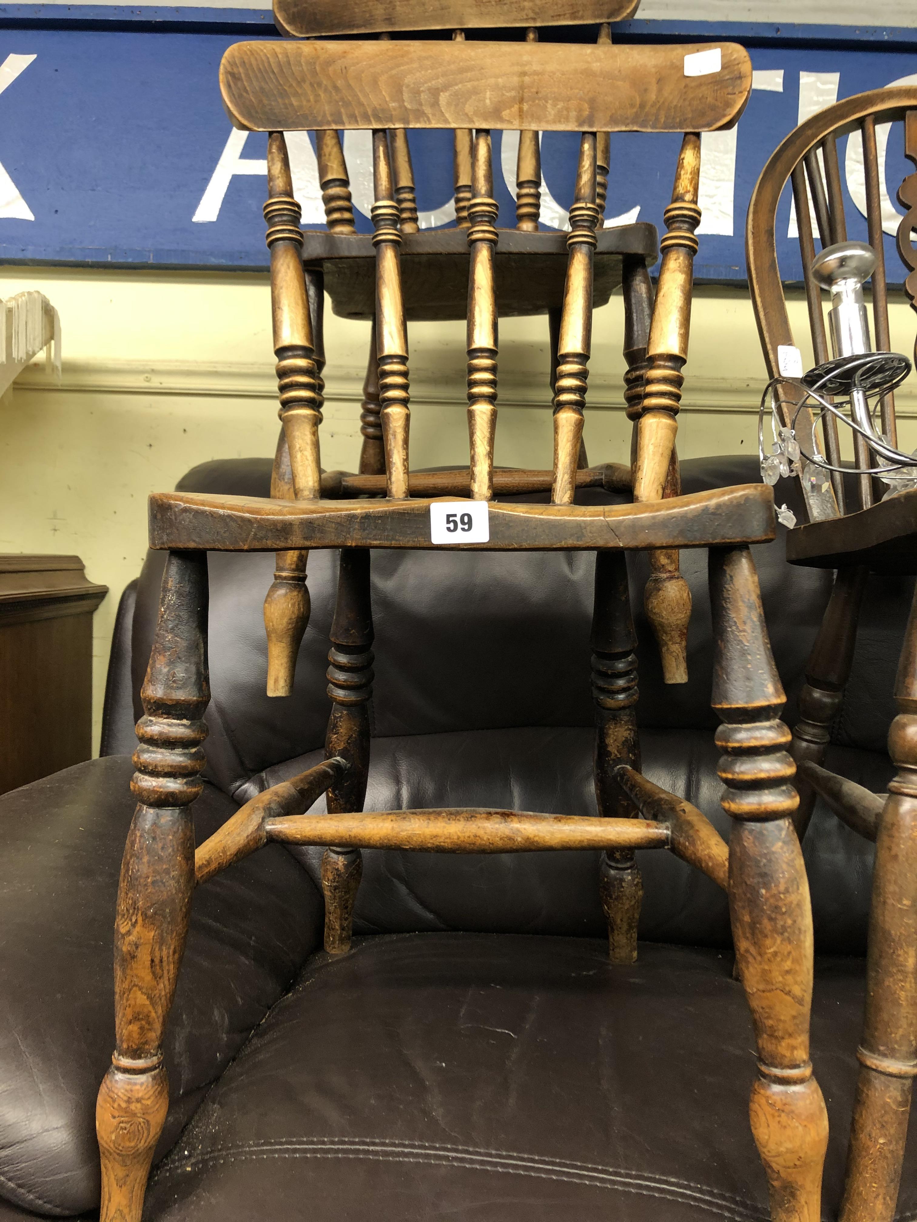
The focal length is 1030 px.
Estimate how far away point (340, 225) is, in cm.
92.4
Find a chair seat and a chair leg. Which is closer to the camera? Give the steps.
Chair seat: at (413, 523), depth ≈ 66.5 cm
Chair leg: at (616, 746), depth ≈ 95.0 cm
Depths: 66.5 < 95.0
Answer: chair seat
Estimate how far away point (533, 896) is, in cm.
105.0
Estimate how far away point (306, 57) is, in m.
0.774
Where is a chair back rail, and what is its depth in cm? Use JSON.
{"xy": [459, 89], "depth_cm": 77.3}
